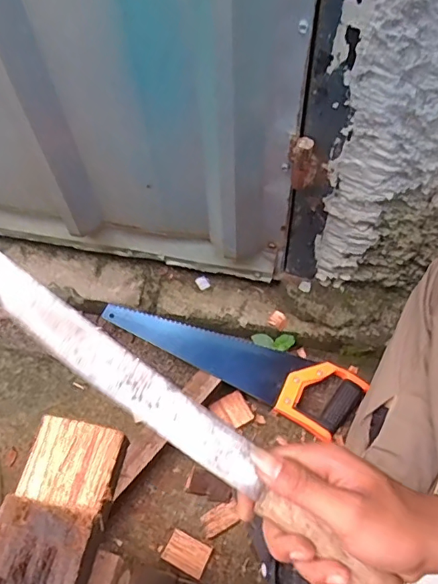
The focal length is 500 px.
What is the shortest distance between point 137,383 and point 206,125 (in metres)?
0.365

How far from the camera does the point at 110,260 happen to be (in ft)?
2.988

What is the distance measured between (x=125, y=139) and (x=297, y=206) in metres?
0.248

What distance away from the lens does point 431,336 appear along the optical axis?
0.585 m

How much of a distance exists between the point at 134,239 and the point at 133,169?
0.171 metres

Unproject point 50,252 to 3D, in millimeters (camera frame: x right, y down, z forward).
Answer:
(-311, -73, 927)

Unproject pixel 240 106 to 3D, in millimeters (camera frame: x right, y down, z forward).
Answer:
(24, -204, 554)

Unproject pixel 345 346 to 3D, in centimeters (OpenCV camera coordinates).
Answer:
(21.0, 9.0, 83.4)

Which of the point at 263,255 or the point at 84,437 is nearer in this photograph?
the point at 84,437

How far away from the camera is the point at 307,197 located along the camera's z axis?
0.682m

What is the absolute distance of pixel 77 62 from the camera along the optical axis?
0.554m

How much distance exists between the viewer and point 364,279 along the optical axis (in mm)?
794

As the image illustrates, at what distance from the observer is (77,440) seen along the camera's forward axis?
0.341 meters

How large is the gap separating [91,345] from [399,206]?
0.469 meters

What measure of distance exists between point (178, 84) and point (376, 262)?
0.393 m

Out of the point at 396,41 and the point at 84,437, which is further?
the point at 396,41

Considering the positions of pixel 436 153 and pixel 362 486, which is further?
pixel 436 153

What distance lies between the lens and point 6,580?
0.291 meters

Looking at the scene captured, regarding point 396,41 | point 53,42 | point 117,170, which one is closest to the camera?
point 396,41

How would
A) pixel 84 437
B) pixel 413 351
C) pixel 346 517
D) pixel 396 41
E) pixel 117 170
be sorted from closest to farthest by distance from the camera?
pixel 346 517, pixel 84 437, pixel 396 41, pixel 413 351, pixel 117 170

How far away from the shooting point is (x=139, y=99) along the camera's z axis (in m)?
0.582

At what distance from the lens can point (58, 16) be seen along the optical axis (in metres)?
0.513

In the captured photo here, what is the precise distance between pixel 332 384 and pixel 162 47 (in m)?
0.570
